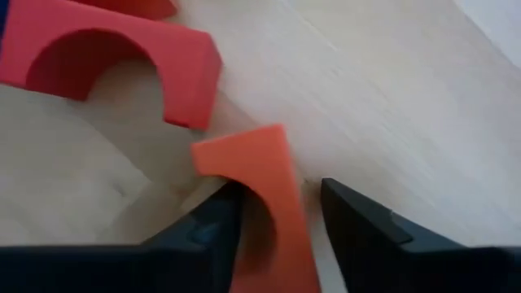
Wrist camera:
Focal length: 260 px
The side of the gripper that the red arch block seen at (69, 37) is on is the left.
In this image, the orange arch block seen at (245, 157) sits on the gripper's left.
